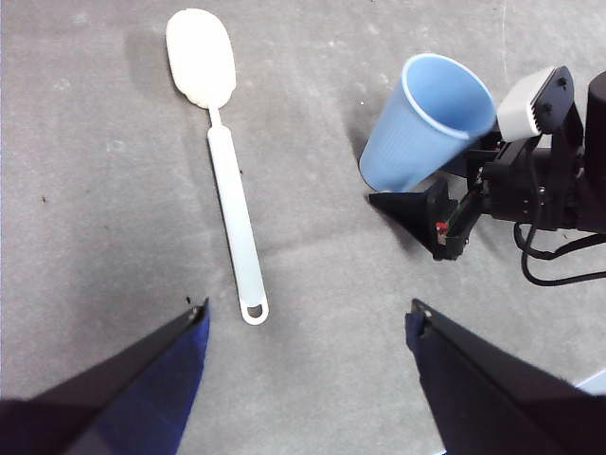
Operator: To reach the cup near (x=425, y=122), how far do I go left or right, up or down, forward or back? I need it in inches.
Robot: right 3.3 inches; up 1.3 inches; forward 8.0 inches
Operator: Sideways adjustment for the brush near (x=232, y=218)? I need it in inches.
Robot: left 2.3 inches
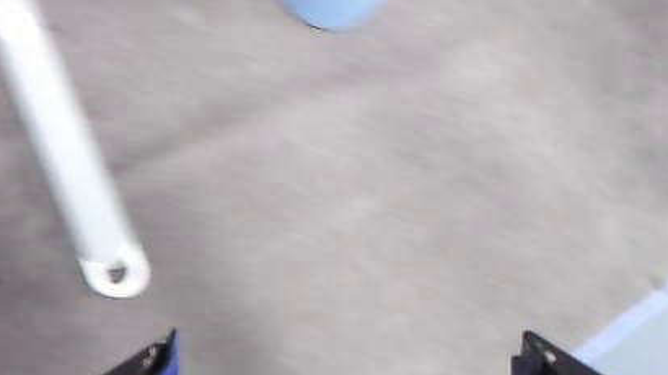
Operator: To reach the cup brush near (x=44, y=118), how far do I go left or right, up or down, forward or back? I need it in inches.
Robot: left 4.8 inches; up 0.1 inches; forward 6.9 inches
